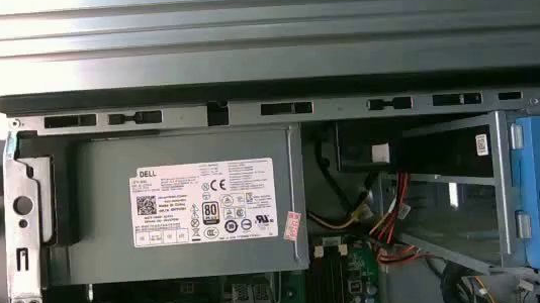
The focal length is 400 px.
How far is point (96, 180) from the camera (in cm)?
21.3
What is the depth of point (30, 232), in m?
0.20
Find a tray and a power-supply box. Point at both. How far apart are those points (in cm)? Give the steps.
Tray: at (533, 197), depth: about 20.9 cm
Power-supply box: at (185, 201), depth: about 21.5 cm
Difference across the image: about 18.4 cm
Depth difference = 21.5 - 20.9 = 0.6 cm
Straight-line distance = sqrt(difference across the image^2 + depth difference^2) = sqrt(18.4^2 + 0.6^2) = 18.4 cm
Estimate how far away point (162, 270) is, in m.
0.21
